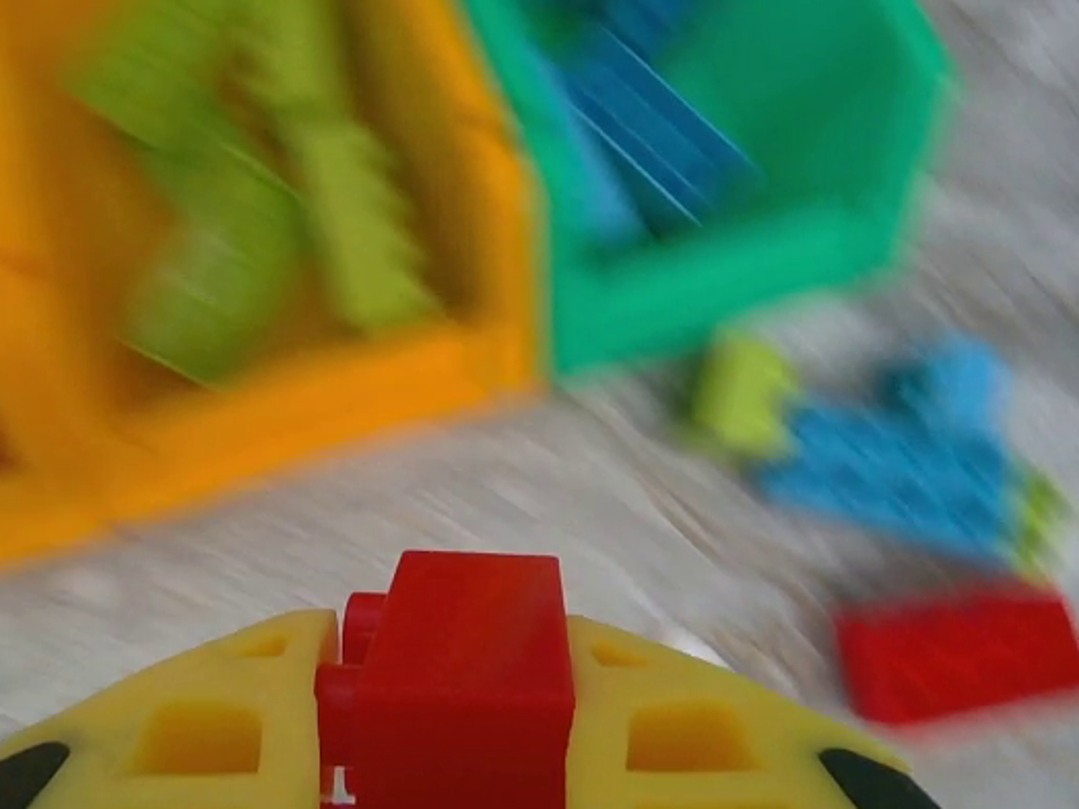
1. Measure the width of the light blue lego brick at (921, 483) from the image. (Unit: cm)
~3.3 centimetres.
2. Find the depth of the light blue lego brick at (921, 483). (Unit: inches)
~9.0 inches.
